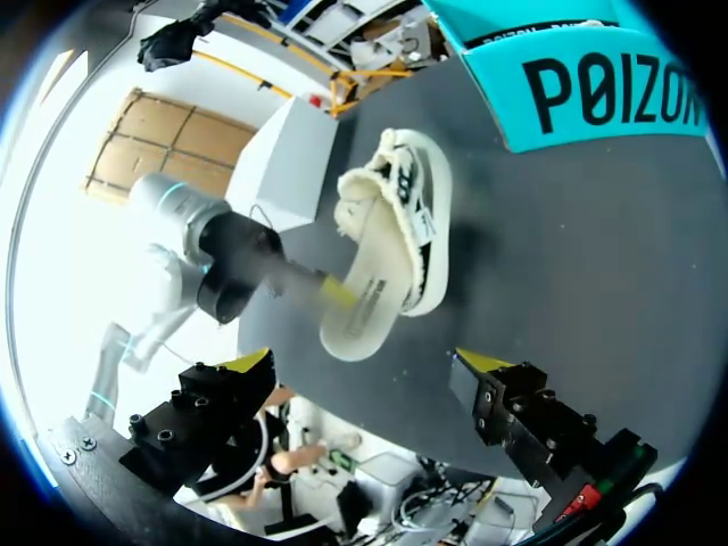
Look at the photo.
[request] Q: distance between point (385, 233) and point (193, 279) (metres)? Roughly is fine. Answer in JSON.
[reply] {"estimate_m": 0.27}
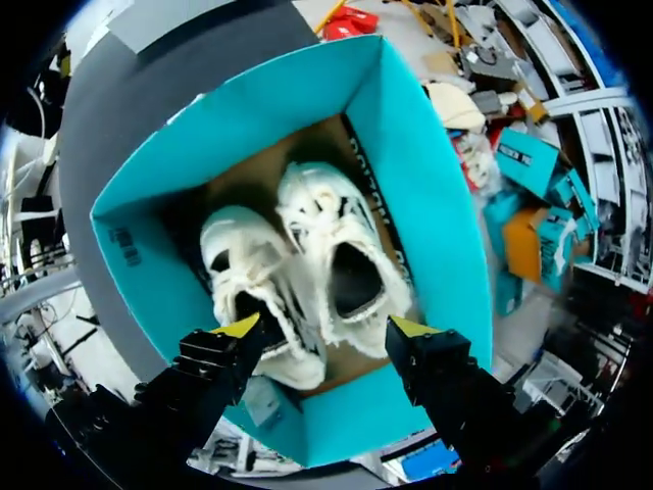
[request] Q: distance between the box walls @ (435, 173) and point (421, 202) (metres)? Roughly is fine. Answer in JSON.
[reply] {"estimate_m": 0.04}
